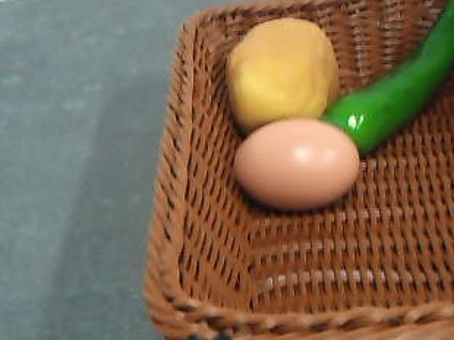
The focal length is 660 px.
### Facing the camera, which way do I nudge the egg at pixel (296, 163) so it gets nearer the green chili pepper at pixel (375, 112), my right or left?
left

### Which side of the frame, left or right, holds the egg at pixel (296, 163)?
right

